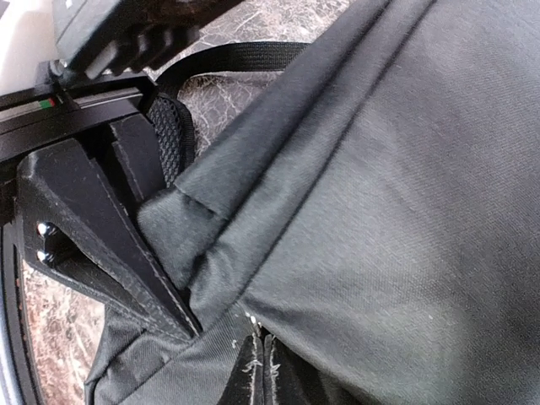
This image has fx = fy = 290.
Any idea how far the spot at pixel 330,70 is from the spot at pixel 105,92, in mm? It's about 88 mm.
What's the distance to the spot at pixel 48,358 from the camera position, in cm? It's about 19.6 cm away.
